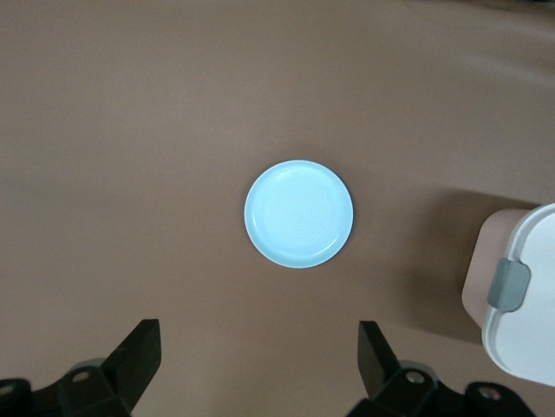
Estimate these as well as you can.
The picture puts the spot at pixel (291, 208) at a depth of 0.590 m.
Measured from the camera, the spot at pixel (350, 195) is 0.583 m away.
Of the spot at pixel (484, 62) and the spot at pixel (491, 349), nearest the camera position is the spot at pixel (491, 349).
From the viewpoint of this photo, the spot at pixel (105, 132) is 0.612 m away.
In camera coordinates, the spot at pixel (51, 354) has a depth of 0.683 m.
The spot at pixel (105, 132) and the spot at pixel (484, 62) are 0.659 m apart.
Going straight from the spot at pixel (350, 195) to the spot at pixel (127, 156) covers 0.411 m.
